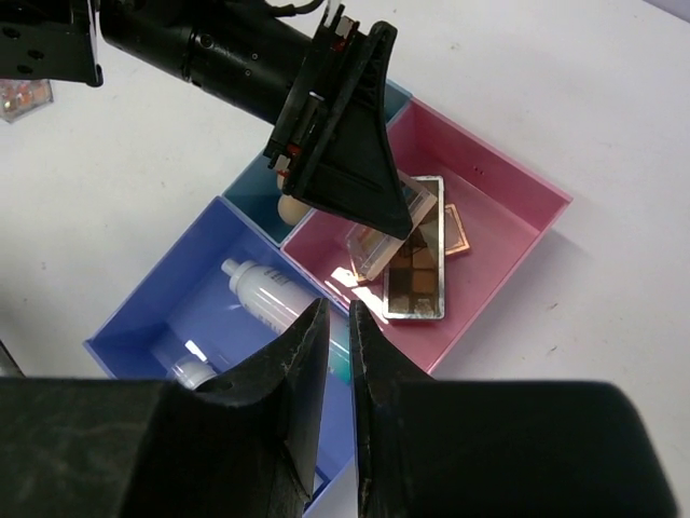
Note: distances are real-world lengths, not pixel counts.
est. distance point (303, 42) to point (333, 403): 11.1 in
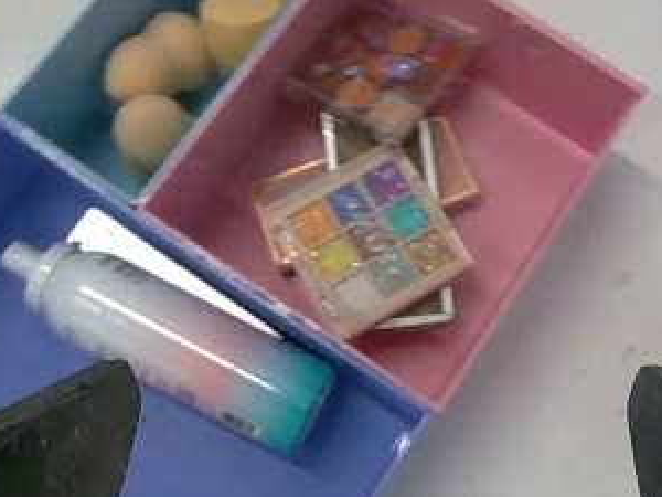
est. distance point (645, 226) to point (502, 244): 2.9 in
